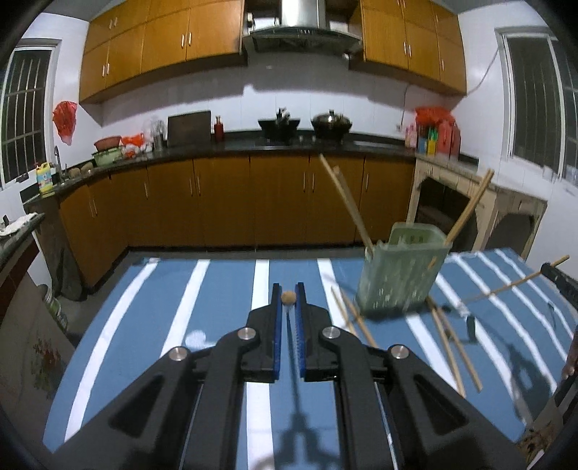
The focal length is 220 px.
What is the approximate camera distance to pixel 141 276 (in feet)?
1.293

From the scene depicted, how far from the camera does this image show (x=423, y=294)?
0.320m

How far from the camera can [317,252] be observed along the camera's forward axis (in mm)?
1635

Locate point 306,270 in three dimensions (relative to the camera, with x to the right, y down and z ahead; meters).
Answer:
(0.037, 0.070, 0.445)

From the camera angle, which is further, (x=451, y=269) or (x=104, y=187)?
(x=104, y=187)

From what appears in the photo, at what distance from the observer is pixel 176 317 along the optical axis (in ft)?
1.047

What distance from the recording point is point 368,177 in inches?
55.63

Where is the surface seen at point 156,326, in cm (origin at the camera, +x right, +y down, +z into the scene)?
(-21.4, 14.7, 29.3)

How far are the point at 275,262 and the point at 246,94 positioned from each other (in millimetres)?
1694

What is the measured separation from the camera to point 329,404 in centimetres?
20.7

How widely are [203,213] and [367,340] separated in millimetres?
1409

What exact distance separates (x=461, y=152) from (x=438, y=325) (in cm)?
210.9

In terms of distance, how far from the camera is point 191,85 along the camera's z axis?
1478 millimetres

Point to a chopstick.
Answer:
[288,297]

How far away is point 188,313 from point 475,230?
5.453ft

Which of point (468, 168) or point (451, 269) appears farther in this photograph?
point (468, 168)

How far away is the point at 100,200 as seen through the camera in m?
1.163

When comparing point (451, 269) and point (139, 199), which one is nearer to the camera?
point (451, 269)
